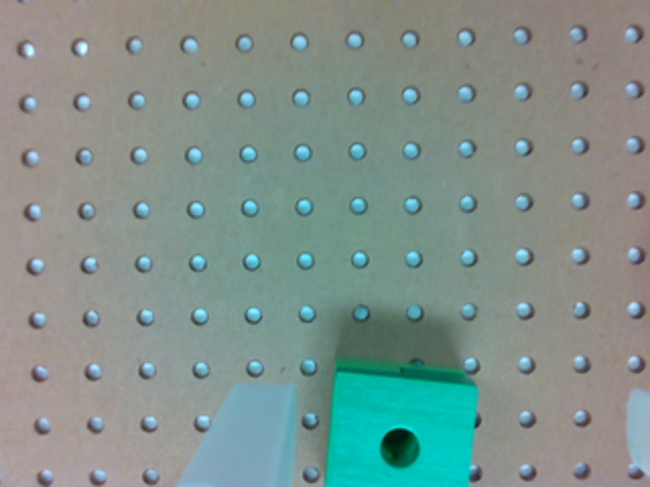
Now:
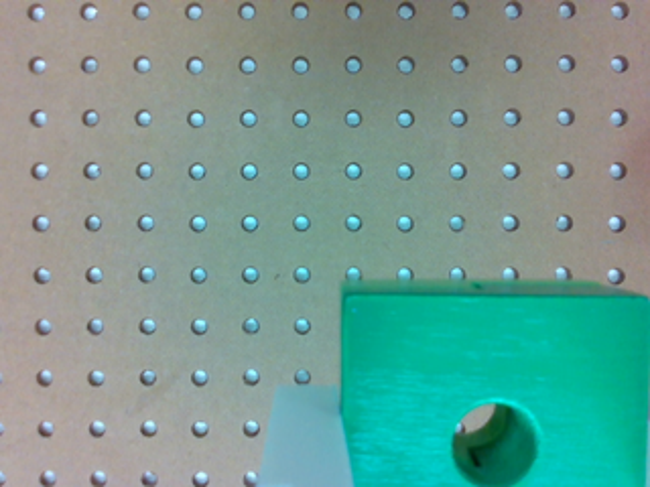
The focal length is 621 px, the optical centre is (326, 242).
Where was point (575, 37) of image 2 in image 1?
[589, 118]
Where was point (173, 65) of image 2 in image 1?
[171, 156]
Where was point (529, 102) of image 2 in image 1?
[541, 186]
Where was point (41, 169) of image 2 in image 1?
[37, 264]
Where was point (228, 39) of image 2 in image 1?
[227, 127]
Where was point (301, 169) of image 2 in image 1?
[305, 258]
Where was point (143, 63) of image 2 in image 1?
[140, 154]
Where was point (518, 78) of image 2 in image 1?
[530, 161]
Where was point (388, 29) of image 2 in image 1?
[393, 113]
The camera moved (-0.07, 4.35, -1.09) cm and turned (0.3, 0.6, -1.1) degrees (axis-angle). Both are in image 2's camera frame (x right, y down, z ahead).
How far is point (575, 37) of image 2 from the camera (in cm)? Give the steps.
In image 1: (589, 118)
Lens distortion: small
Without the rotation = (589, 118) rotated by (-0.3, -0.6, 1.1) degrees = (583, 127)
Disparity in y = 127 - 37 = 90 px
Pixels from centre = 127 - 242 = -115 px
Depth = (focal length * move down - pixels from centre * move ahead) / disparity = (621 * 4.35 - (-115) * (-1.09)) / 90 = (2701.35 - 125.35) / 90 = 2576 / 90 = 28.6 cm
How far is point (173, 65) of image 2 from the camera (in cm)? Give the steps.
In image 1: (171, 156)
Lens distortion: small
Without the rotation = (171, 156) rotated by (-0.3, -0.6, 1.1) degrees = (166, 156)
Disparity in y = 156 - 65 = 91 px
Pixels from centre = 156 - 242 = -86 px
Depth = (focal length * move down - pixels from centre * move ahead) / disparity = (621 * 4.35 - (-86) * (-1.09)) / 91 = (2701.35 - 93.74) / 91 = 2607.61 / 91 = 28.7 cm
